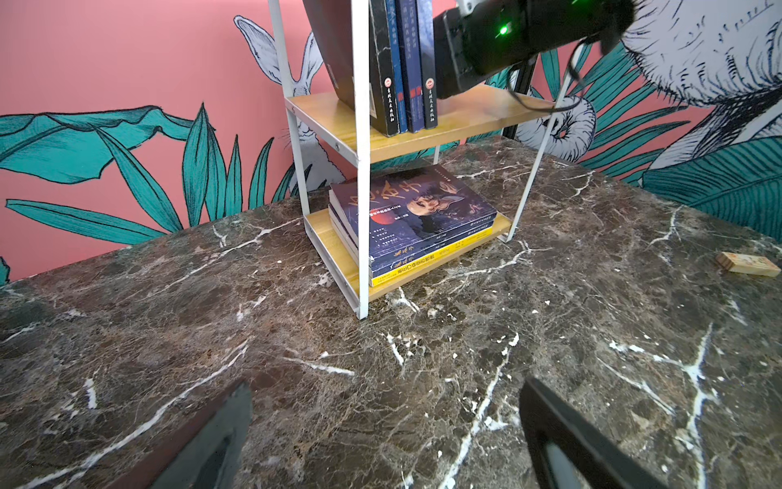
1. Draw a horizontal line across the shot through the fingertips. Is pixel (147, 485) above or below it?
below
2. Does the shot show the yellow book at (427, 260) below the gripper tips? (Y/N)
N
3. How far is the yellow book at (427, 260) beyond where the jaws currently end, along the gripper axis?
10.3 in
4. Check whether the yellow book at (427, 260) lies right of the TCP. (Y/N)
Y
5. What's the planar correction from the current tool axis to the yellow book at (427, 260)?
2.5 in to the right / 4.3 in down
